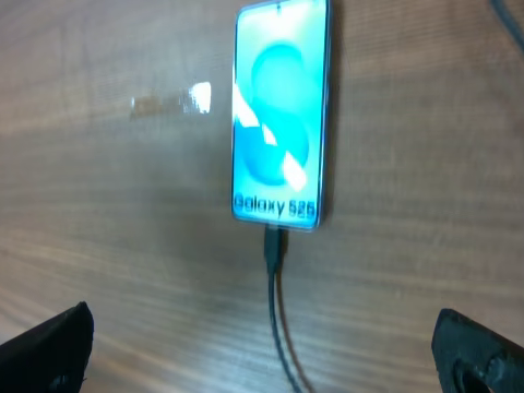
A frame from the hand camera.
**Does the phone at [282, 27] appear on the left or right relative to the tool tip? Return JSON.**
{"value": "right"}

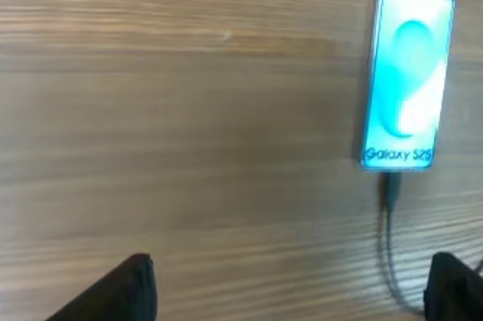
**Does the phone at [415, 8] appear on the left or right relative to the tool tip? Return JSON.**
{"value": "right"}

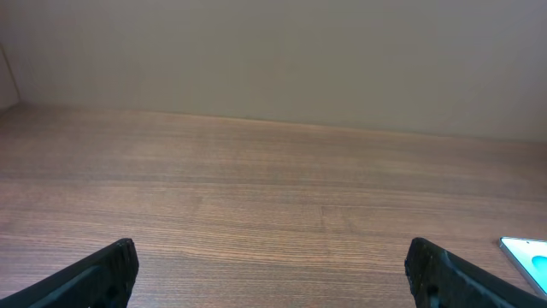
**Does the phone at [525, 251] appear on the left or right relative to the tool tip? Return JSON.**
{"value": "right"}

